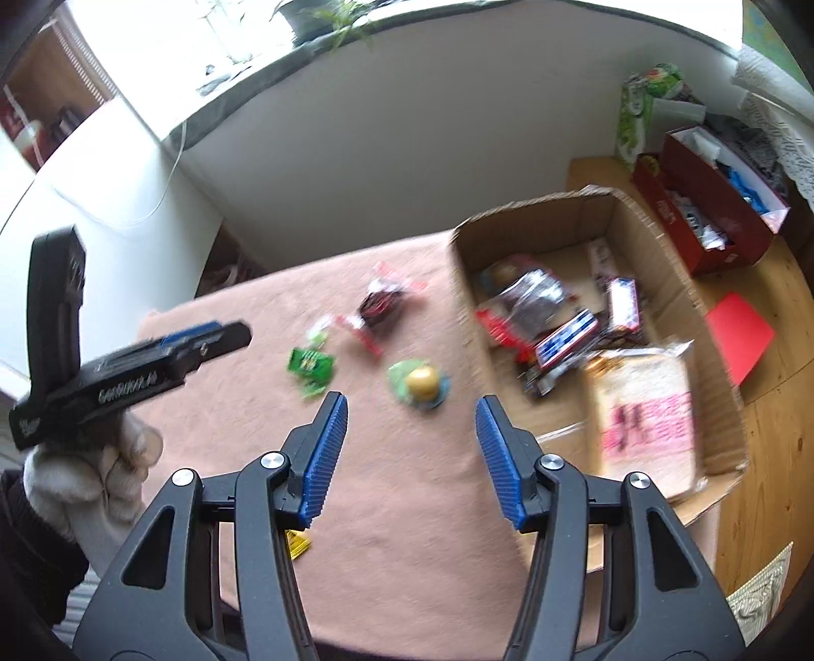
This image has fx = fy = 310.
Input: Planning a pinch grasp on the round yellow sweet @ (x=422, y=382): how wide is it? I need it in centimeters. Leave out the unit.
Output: 2.8
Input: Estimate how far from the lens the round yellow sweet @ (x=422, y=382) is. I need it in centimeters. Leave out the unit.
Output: 24.4
